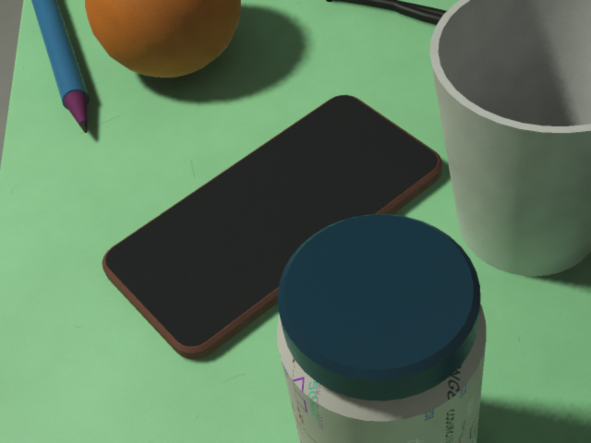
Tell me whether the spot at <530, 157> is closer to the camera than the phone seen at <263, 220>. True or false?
true

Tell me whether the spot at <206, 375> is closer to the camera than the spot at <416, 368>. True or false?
false

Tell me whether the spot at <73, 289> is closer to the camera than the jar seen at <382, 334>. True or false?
false

